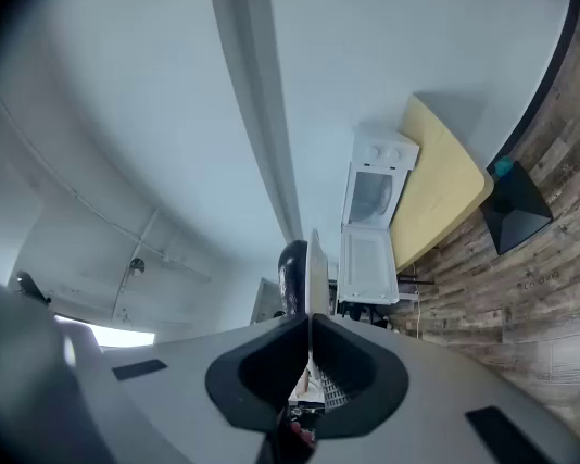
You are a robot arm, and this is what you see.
pixel 242,323 observed depth:
2.667 m
pixel 391,202 depth from viewpoint:
0.653 m
pixel 365,258 depth (from camera):
0.676 m
depth reading for pixel 279,110:
0.759 m
camera distance pixel 413,271 minus pixel 390,129:
0.911 m
distance from pixel 413,271 to pixel 279,110:
2.012 m
pixel 390,129–pixel 391,202 distance:
0.379 m
